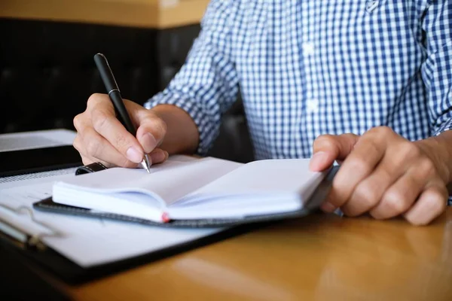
Input: how long the open notebook at x=194, y=190 in real life
(Unit: inches) A rough figure will do.
Output: 8
Input: how far is it the black pen at x=117, y=98 to the open notebook at x=194, y=190
(Unit: inches) A rough figure will do.
Output: 6
